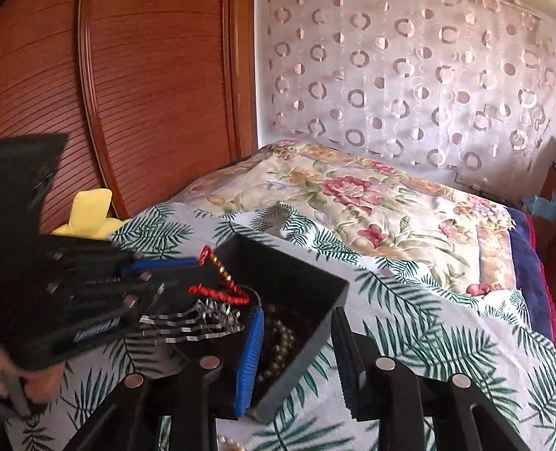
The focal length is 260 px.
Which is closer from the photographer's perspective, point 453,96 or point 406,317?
point 406,317

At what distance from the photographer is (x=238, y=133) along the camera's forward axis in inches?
51.87

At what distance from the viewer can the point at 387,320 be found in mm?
224

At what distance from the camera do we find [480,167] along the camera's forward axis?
55.25 inches

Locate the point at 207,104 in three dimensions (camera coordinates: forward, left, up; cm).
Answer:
(107.6, 33.4, 57.2)

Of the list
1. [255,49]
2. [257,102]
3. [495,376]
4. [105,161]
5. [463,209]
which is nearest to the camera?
[495,376]

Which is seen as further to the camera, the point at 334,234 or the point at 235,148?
the point at 235,148

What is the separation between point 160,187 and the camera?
994mm

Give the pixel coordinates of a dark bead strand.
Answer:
(276, 341)

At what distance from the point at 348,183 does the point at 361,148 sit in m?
0.978

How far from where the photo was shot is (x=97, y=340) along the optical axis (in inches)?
3.33

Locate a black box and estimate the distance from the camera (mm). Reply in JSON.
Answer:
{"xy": [299, 287], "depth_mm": 225}

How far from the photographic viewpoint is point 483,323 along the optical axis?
0.649 feet

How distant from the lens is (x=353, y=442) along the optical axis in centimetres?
13.4

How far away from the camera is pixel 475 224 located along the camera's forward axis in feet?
2.689

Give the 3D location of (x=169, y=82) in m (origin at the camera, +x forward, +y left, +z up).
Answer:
(0.853, 0.444, 0.589)

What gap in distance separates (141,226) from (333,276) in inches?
13.42

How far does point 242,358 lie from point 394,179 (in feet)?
3.995

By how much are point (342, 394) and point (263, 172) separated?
1.015 m
